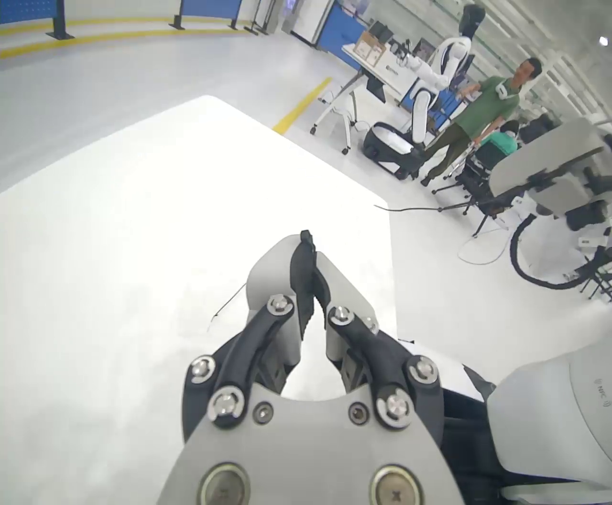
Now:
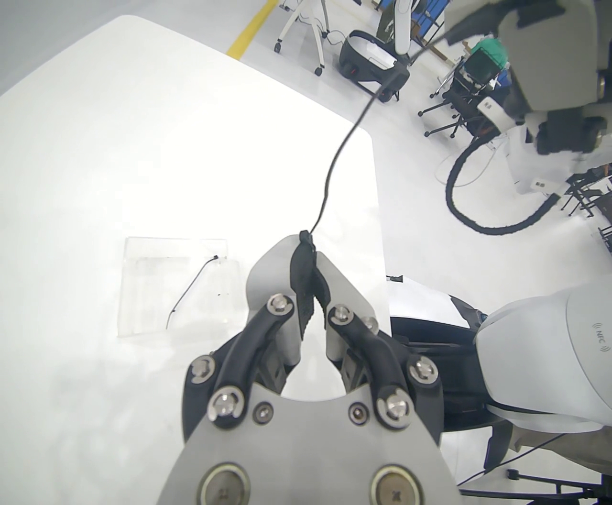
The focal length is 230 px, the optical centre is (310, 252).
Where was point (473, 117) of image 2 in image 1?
[484, 198]
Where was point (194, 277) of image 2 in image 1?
[235, 294]
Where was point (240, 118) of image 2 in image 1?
[285, 180]
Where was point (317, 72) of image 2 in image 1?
[344, 152]
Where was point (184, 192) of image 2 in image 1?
[236, 228]
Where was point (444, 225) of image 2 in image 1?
[458, 296]
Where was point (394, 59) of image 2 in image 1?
[411, 146]
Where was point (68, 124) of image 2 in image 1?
[162, 167]
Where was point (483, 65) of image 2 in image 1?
[493, 154]
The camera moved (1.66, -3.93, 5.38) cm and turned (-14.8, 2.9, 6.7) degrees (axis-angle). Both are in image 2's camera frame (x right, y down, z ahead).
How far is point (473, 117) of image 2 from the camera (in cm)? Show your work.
Match in image 1: (484, 198)
Lens distortion: too large to triangulate
Depth by eye: about 220.6 cm
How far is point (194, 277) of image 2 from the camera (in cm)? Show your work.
Match in image 1: (235, 294)
Lens distortion: small
With the camera's turn undone = (235, 294) rotated by (14.8, -2.9, -6.7) degrees = (225, 244)
Parallax in y = 244 - 277 = -33 px
Pixels from centre = 244 - 252 = -8 px
Depth = (focal length * move down - pixels from centre * move ahead) / parallax = (230 * (-3.93) - (-8) * 5.38) / (-33) = (-903.9 - (-43.04)) / (-33) = -860.86 / (-33) = 26.1 cm
